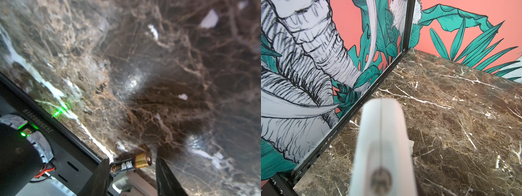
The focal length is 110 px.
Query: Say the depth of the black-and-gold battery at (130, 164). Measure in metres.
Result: 0.097 m
